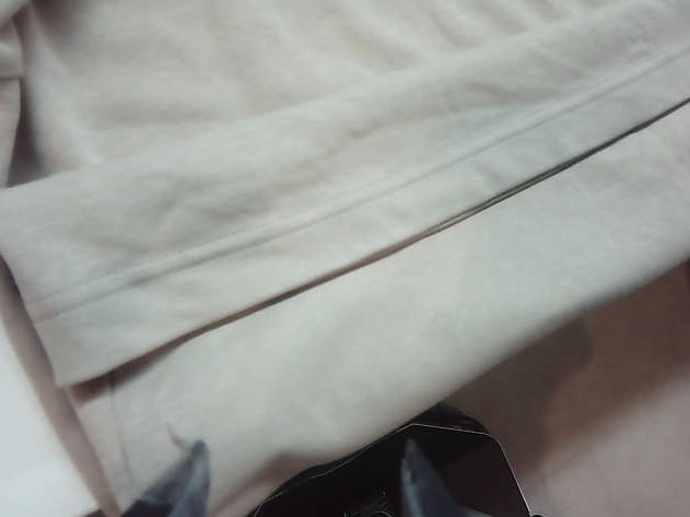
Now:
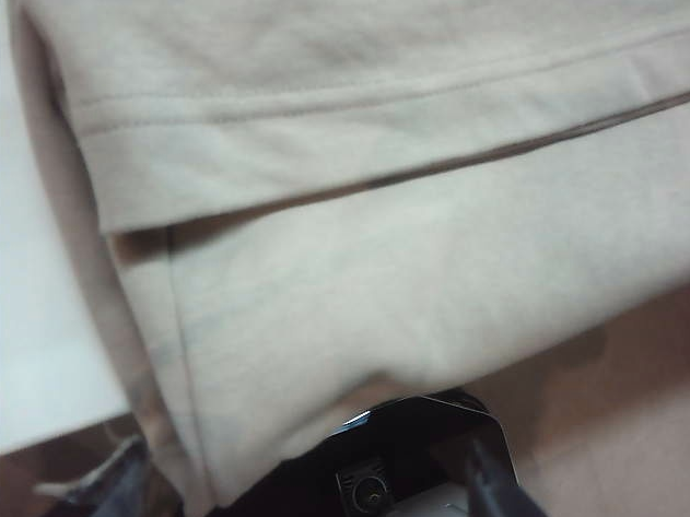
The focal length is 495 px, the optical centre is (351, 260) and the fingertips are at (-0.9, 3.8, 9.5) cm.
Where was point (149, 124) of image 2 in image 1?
[82, 304]
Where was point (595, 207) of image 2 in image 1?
[455, 287]
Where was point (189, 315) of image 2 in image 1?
[128, 434]
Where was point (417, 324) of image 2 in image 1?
[311, 410]
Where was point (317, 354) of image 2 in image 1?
[227, 451]
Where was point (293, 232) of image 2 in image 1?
[207, 352]
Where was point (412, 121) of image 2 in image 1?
[296, 248]
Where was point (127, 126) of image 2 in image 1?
[65, 311]
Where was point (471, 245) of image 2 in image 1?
[355, 336]
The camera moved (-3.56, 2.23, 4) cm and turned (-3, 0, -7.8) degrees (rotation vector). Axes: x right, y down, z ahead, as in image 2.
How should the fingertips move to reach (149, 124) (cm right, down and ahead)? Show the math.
In image 1: (82, 304)
Lens distortion: small
Without the rotation = (82, 304) rotated by (3, 0, 7.8) degrees = (81, 241)
Disparity in y = 241 − 124 = 117 px
Pixels from centre = 241 − 260 = -19 px
Depth = (focal length × move down − pixels from centre × move ahead) ÷ disparity = (495 × 2.23 − (-19) × 4) ÷ 117 = (1103.85 − (-76)) ÷ 117 = 1179.85 ÷ 117 = 10.1 cm
Right of the camera = (x − centre x) × depth ÷ focal length = (149 − 351) × 10.1 ÷ 495 = -4.1 cm
Down from the camera = (y − centre y) × depth ÷ focal length = (124 − 260) × 10.1 ÷ 495 = -2.8 cm
From the fingertips = (right, down, depth) − fingertips = (-4.1, -2.8, 10.1) − (-0.9, 3.8, 9.5) = (-3.2, -6.6, 0.6) cm
Is that point where the fingertips would close? no
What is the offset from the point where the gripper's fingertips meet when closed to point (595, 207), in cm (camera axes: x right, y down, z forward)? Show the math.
In image 1: (455, 287)
Lens distortion: small
Without the rotation = (455, 287) rotated by (3, 0, 7.8) degrees = (452, 275)
Disparity in x = 452 − 595 = -143 px
Pixels from centre = 452 − 351 = 101 px
Depth = (focal length × move right − pixels from centre × move ahead) ÷ disparity = (495 × (-3.56) − 101 × 4) ÷ (-143) = (-1762.2 − 404) ÷ (-143) = -2166.2 ÷ (-143) = 15.1 cm
Right of the camera = (x − centre x) × depth ÷ focal length = (595 − 351) × 15.1 ÷ 495 = 7.4 cm
Down from the camera = (y − centre y) × depth ÷ focal length = (207 − 260) × 15.1 ÷ 495 = -1.6 cm
From the fingertips = (right, down, depth) − fingertips = (7.4, -1.6, 15.1) − (-0.9, 3.8, 9.5) = (8.3, -5.4, 5.6) cm
Is that point where the fingertips would close? no
